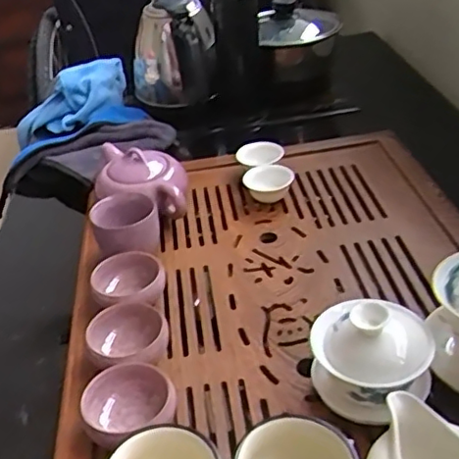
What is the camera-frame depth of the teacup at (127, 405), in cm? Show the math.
Edges: (80, 405), (176, 405)
True span across the line of sight ≈ 6.9 cm
Span in the image = 176 − 80 = 96 px
Focal length ≈ 600 px
Depth = focal length × true span / span in the image = 600 × 6.9 / 96 = 43.1 cm
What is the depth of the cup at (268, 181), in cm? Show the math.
Edges: (241, 179), (294, 179)
True span across the line of sight ≈ 5.9 cm
Span in the image = 294 − 241 = 53 px
Depth = focal length × true span / span in the image = 600 × 5.9 / 53 = 66.8 cm
